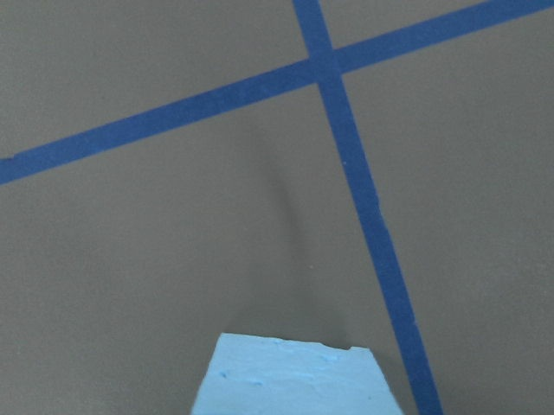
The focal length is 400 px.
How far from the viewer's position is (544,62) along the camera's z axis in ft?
0.52

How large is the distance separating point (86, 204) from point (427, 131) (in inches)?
5.47

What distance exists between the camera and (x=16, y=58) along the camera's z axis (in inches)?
6.21

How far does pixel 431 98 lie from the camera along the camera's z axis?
0.16 m

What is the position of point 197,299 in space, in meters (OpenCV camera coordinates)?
(-0.032, 0.037, 0.164)

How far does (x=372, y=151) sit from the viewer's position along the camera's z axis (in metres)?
0.16

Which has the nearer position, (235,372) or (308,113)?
(235,372)

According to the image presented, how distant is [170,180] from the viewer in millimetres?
161

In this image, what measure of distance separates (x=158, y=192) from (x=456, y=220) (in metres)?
0.12

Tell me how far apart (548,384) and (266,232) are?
0.13 m

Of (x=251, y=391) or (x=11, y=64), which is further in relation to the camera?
(x=11, y=64)

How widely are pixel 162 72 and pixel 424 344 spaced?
153 millimetres

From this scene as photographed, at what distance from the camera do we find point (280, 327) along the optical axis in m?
0.16

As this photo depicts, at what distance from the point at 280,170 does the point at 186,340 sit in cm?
7.9

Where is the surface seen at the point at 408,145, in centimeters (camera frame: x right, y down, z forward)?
(5.2, -2.5, 16.0)

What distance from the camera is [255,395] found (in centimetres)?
12.5

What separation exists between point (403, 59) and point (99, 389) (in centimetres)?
18.3

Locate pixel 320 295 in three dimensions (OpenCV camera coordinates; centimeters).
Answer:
(1.8, 3.5, 16.3)

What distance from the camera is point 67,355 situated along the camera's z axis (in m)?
0.17

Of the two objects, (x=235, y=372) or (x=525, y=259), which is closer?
(x=235, y=372)

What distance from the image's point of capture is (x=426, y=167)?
0.526 ft
